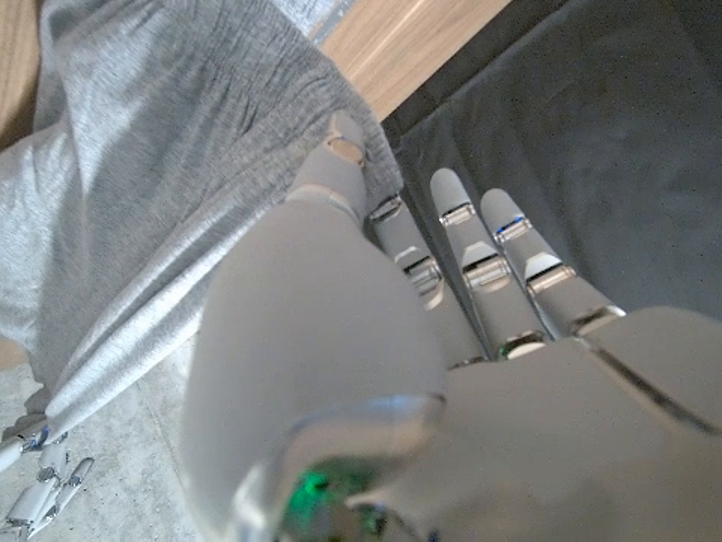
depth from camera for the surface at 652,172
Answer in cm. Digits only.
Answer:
44.1
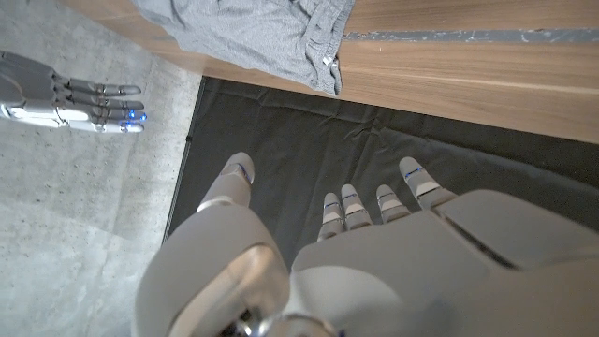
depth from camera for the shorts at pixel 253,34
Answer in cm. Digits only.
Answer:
35.6
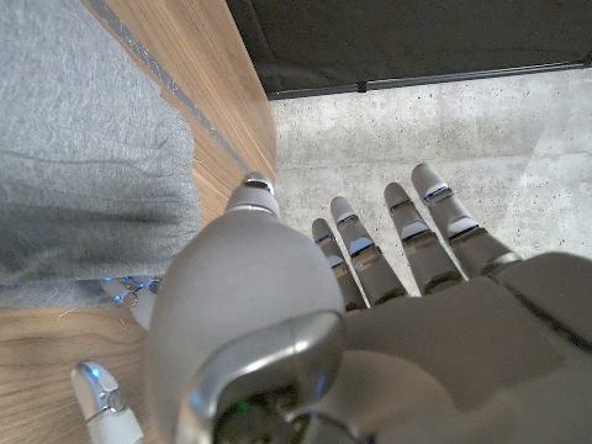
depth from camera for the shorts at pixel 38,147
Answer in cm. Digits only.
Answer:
19.9
